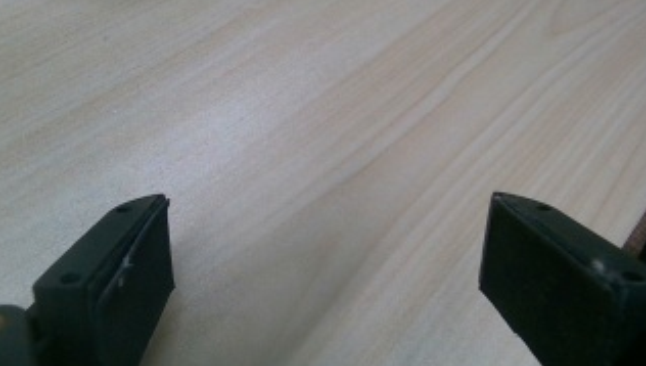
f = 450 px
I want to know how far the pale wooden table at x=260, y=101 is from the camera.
about 14.0cm

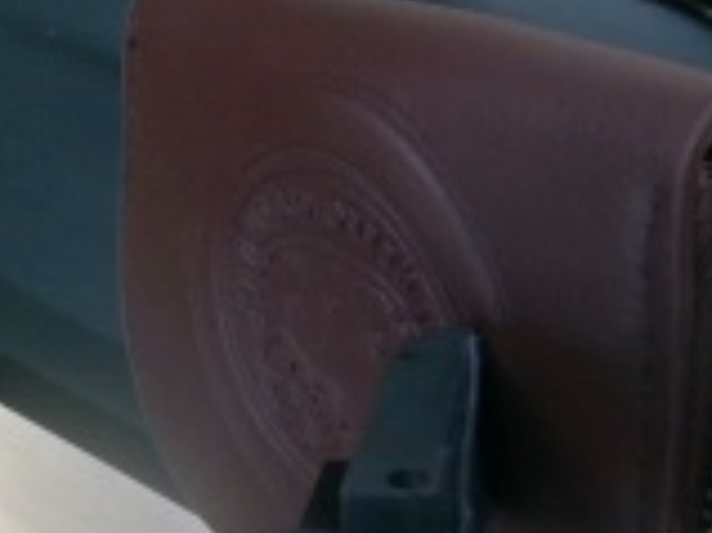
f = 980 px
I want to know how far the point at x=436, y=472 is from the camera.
about 7.3cm

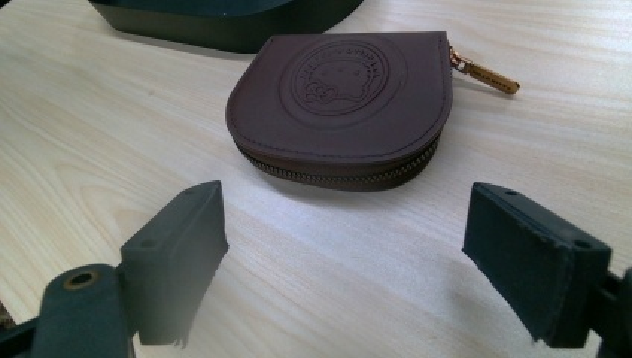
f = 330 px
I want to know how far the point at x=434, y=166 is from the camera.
about 14.9cm

